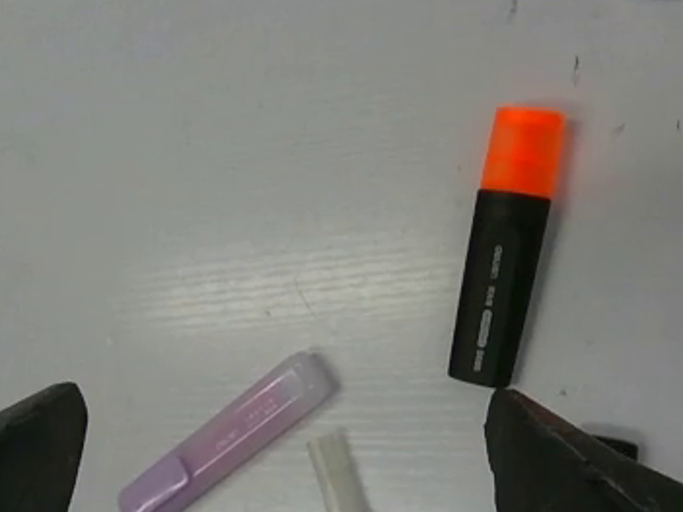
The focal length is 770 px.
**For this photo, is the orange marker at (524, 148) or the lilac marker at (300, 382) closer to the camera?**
the orange marker

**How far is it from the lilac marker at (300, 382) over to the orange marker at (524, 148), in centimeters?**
13.0 centimeters

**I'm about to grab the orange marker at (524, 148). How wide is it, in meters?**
0.025 meters

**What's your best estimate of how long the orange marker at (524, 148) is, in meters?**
0.104 meters

